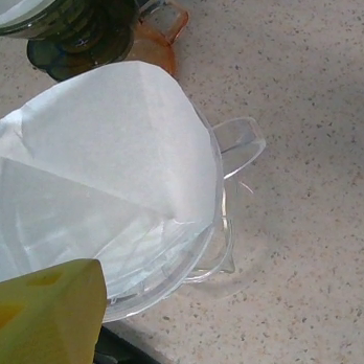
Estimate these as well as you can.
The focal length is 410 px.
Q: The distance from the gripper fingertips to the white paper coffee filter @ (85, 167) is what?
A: 12.3 cm.
